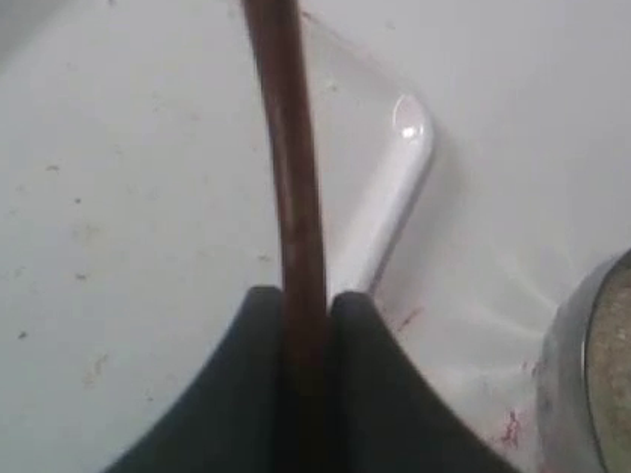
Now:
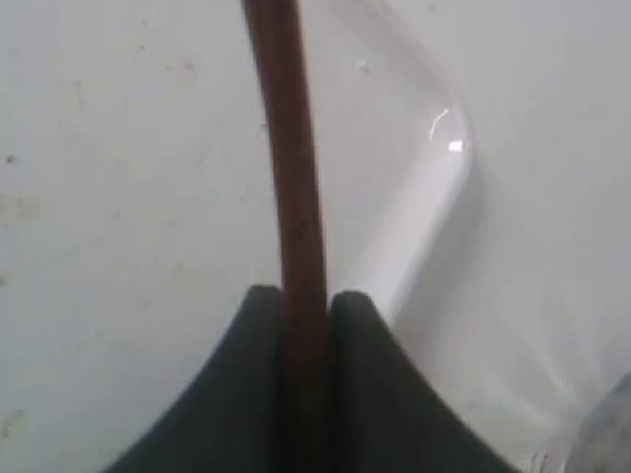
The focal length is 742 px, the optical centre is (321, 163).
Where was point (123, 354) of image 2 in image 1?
[170, 316]
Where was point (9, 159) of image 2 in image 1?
[77, 200]
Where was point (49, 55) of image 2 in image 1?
[94, 127]
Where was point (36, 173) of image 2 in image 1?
[96, 206]
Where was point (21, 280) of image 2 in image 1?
[96, 276]
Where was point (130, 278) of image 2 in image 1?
[169, 266]
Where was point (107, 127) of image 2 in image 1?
[141, 168]
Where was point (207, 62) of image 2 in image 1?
[208, 108]
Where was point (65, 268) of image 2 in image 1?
[124, 265]
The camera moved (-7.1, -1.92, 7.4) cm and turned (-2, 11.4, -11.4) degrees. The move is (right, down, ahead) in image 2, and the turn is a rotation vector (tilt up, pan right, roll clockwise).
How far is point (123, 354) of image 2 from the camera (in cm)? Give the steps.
Same point in image 1: (170, 316)
Lens distortion: small
Without the rotation = (170, 316) rotated by (2, -11.4, 11.4) degrees = (-17, 249)
Disparity in x = -17 - 123 = -140 px
Pixels from centre = -17 - 321 = -338 px
Depth = (focal length × move right - pixels from centre × move ahead) / disparity = (742 × (-7.1) - (-338) × 7.4) / (-140) = (-5268.2 - (-2501.2)) / (-140) = -2767 / (-140) = 19.8 cm
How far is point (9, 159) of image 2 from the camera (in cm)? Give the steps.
Same point in image 1: (77, 200)
Lens distortion: small
Without the rotation = (77, 200) rotated by (2, -11.4, 11.4) degrees = (-100, 107)
Disparity in x = -100 - 9 = -109 px
Pixels from centre = -100 - 321 = -421 px
Depth = (focal length × move right - pixels from centre × move ahead) / disparity = (742 × (-7.1) - (-421) × 7.4) / (-109) = (-5268.2 - (-3115.4)) / (-109) = -2152.8 / (-109) = 19.8 cm
